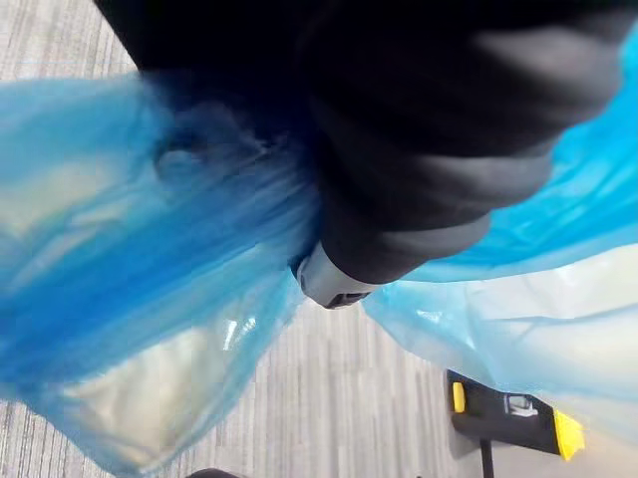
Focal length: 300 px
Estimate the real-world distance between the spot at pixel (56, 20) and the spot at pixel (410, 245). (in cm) 83.3 cm
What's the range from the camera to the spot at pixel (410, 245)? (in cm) 6.5 cm
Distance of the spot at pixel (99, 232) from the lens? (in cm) 10.1 cm
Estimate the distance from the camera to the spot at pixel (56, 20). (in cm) 54.8 cm
